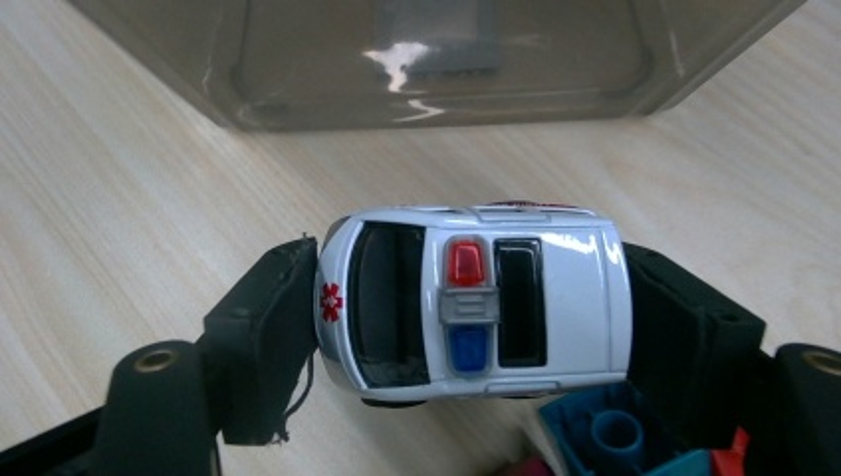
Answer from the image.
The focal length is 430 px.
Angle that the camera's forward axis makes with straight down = 16°
